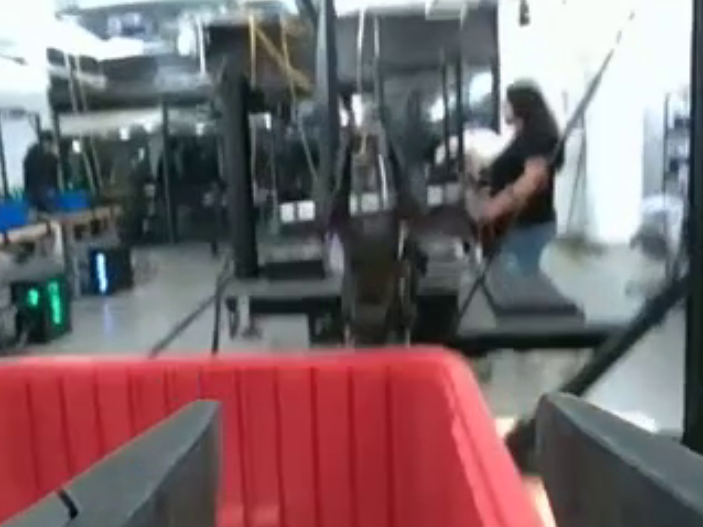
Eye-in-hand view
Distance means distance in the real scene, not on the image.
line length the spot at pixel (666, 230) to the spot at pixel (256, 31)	3.63 m
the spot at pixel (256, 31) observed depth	5.84 m
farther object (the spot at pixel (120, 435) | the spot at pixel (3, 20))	The spot at pixel (3, 20)
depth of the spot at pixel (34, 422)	0.62 m
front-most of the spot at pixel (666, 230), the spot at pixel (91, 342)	The spot at pixel (91, 342)
